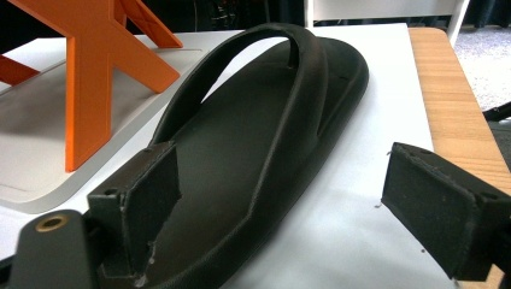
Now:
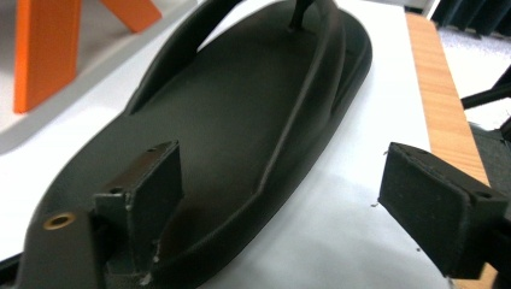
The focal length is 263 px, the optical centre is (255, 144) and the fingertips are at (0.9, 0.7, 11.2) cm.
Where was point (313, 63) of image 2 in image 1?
[292, 93]
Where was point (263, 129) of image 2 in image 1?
[258, 160]
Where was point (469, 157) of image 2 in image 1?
[491, 162]
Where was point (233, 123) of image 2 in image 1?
[232, 158]
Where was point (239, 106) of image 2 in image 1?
[238, 143]
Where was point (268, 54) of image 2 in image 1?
[267, 93]
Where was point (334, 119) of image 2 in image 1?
[325, 143]
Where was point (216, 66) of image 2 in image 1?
[220, 111]
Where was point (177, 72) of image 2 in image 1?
[187, 120]
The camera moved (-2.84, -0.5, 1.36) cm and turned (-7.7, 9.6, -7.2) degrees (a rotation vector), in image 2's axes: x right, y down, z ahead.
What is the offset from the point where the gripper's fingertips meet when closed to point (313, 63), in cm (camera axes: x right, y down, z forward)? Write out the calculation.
Match in image 1: (292, 93)
Lens distortion: small
Corrected for the turn = (292, 93) rotated by (7.7, -9.6, 7.2) degrees = (257, 58)
Shift in x = 257 − 313 = -56 px
Pixels from centre = 257 − 255 = 2 px
Depth = (focal length × move right − pixels from centre × move ahead) / shift = (263 × (-2.84) − 2 × 1.36) / (-56) = (-746.92 − 2.72) / (-56) = -749.64 / (-56) = 13.4 cm
Right of the camera = (x − centre x) × depth / focal length = (313 − 255) × 13.4 / 263 = 3.0 cm
Down from the camera = (y − centre y) × depth / focal length = (63 − 144) × 13.4 / 263 = -4.1 cm
From the fingertips = (right, down, depth) − fingertips = (3.0, -4.1, 13.4) − (0.9, 0.7, 11.2) = (2.1, -4.8, 2.2) cm
If I closed now, would that point be between the fingertips? no
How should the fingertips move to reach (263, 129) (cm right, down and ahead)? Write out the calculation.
Match in image 1: (258, 160)
Lens distortion: small
Corrected for the turn = (258, 160) rotated by (7.7, -9.6, 7.2) degrees = (214, 122)
Shift in x = 214 − 263 = -49 px
Pixels from centre = 214 − 255 = -41 px
Depth = (focal length × move right − pixels from centre × move ahead) / shift = (263 × (-2.84) − (-41) × 1.36) / (-49) = (-746.92 − (-55.76)) / (-49) = -691.16 / (-49) = 14.1 cm
Right of the camera = (x − centre x) × depth / focal length = (263 − 255) × 14.1 / 263 = 0.4 cm
Down from the camera = (y − centre y) × depth / focal length = (129 − 144) × 14.1 / 263 = -0.8 cm
From the fingertips = (right, down, depth) − fingertips = (0.4, -0.8, 14.1) − (0.9, 0.7, 11.2) = (-0.5, -1.5, 2.9) cm
If I closed now, would that point be between the fingertips? no
